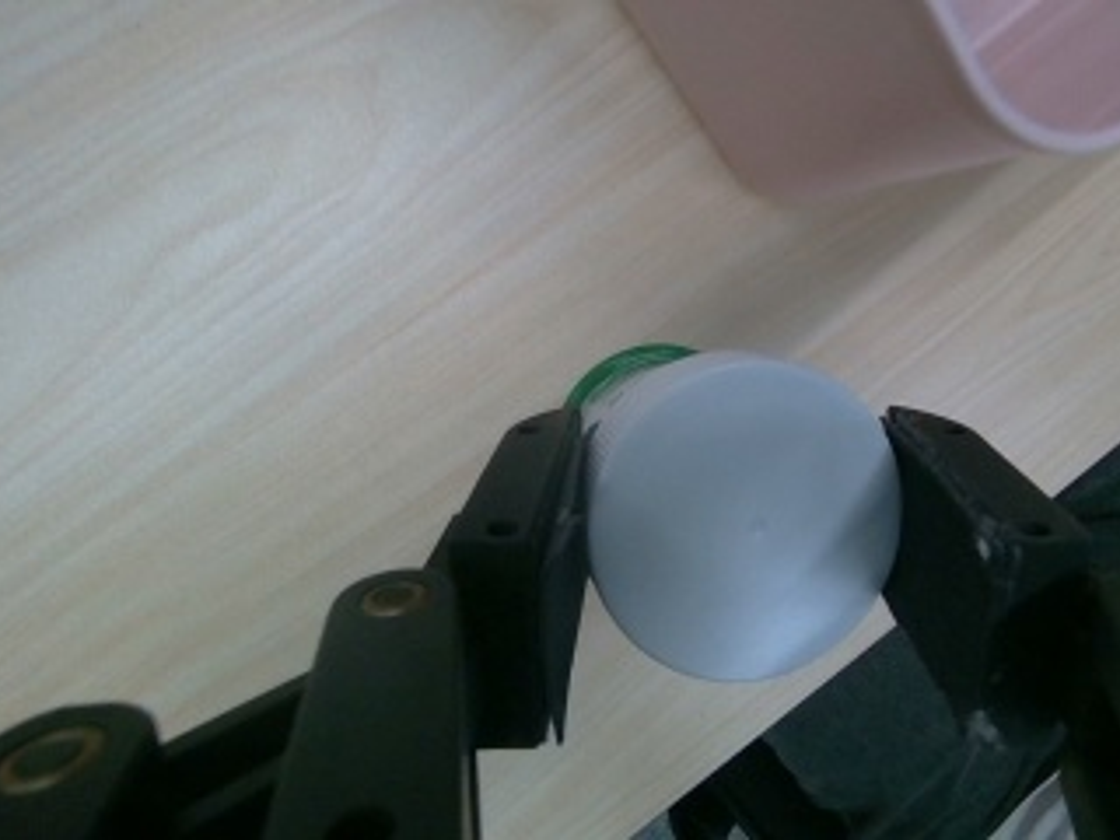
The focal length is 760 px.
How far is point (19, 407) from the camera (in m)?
0.203
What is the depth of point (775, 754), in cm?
41.7
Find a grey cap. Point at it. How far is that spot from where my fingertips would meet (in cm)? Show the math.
Where the fingertips would meet: pixel (723, 470), depth ≈ 11.4 cm
Grey cap: pixel (740, 512), depth ≈ 9.1 cm
Forward = object depth − fingertip depth = 9.1 − 11.4 = -2.3 cm
Right of the fingertips ≈ 0.0 cm
Down from the fingertips ≈ 0.4 cm
Total distance = √(forward² + right² + down²) = √((-2.3)² + 0.0² + 0.4²) = 2.3 cm
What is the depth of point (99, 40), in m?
0.194
